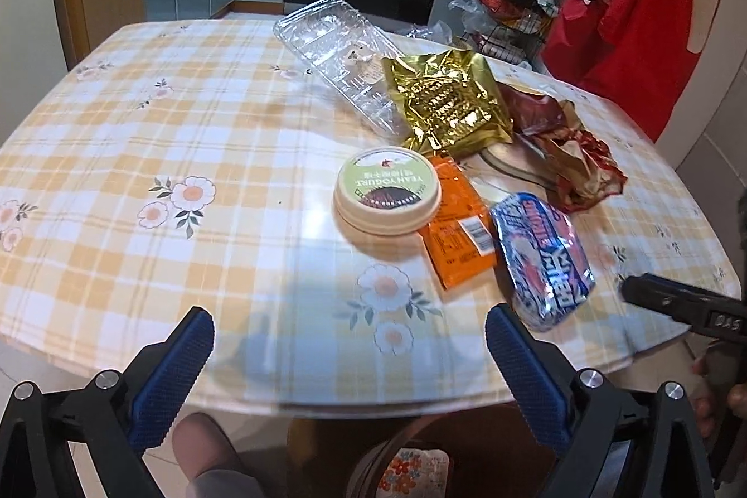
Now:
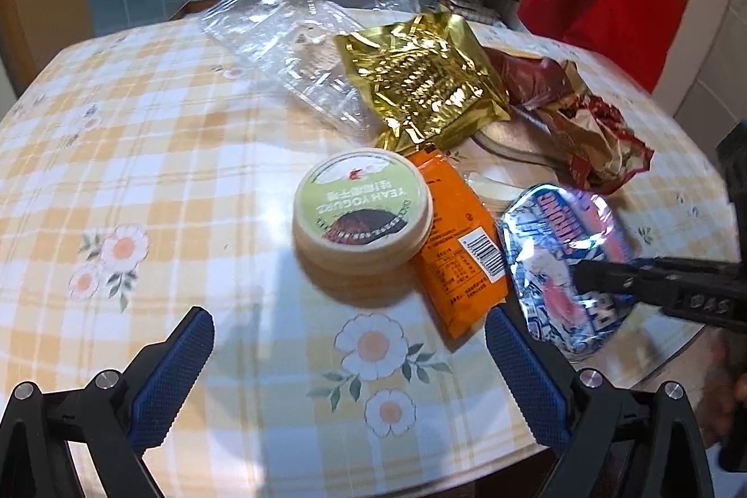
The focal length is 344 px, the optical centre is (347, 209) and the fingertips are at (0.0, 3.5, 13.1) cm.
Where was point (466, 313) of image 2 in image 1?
[458, 273]
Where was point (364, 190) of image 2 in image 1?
[391, 174]
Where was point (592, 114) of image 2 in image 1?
[580, 145]
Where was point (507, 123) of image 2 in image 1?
[509, 145]
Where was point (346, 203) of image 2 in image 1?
[378, 181]
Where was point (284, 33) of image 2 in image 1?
[339, 48]
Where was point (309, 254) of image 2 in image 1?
[345, 214]
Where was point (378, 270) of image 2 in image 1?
[396, 232]
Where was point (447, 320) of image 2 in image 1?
[443, 276]
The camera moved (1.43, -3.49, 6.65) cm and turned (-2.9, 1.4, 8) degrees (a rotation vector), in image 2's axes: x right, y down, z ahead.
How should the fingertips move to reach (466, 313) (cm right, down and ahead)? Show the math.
Same point in image 1: (458, 273)
Lens distortion: too large to triangulate
Depth ≈ 17.9 cm
Right of the camera ≈ 6.7 cm
Down from the camera ≈ 5.9 cm
From the fingertips = (right, down, depth) − fingertips = (6.7, 5.9, 17.9) − (0.0, 3.5, 13.1) = (6.7, 2.4, 4.8) cm
Between the fingers? no
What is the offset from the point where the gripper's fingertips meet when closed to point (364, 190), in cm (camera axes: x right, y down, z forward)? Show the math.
Same point in image 1: (391, 174)
Lens distortion: small
Without the rotation = (391, 174) rotated by (2.9, -1.4, -8) degrees = (376, 151)
Parallax in y = 151 − 190 = -39 px
Pixels from centre = 151 − 209 = -58 px
Depth = (focal length × move down − pixels from centre × move ahead) / parallax = (344 × (-3.49) − (-58) × 6.65) / (-39) = (-1200.56 − (-385.7)) / (-39) = -814.86 / (-39) = 20.9 cm
Right of the camera = (x − centre x) × depth / focal length = (364 − 347) × 20.9 / 344 = 1.0 cm
Down from the camera = (y − centre y) × depth / focal length = (190 − 209) × 20.9 / 344 = -1.2 cm
From the fingertips = (right, down, depth) − fingertips = (1.0, -1.2, 20.9) − (0.0, 3.5, 13.1) = (1.0, -4.7, 7.8) cm
Between the fingers? no
